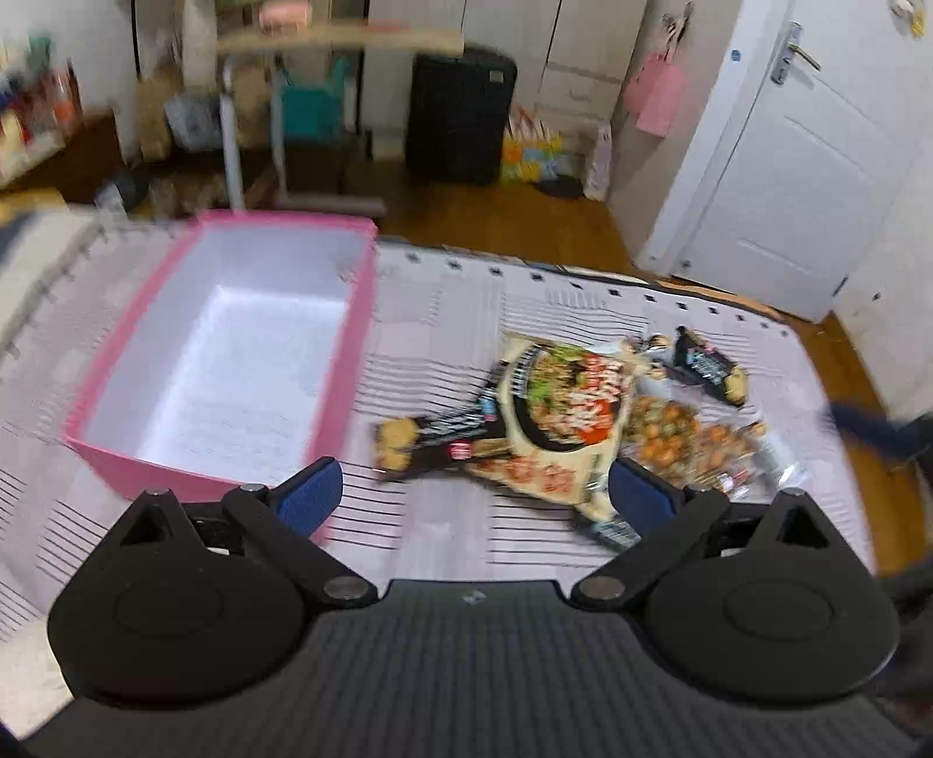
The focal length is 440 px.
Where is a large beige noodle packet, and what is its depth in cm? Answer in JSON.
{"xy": [561, 398], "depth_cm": 38.1}
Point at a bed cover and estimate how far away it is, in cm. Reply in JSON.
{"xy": [445, 306], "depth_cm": 51.1}
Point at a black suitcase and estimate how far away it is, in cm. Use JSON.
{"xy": [461, 98], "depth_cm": 131.8}
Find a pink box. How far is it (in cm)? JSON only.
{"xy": [221, 380], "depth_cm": 39.5}
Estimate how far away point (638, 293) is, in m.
0.592
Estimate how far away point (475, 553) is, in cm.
32.4
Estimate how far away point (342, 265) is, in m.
0.451
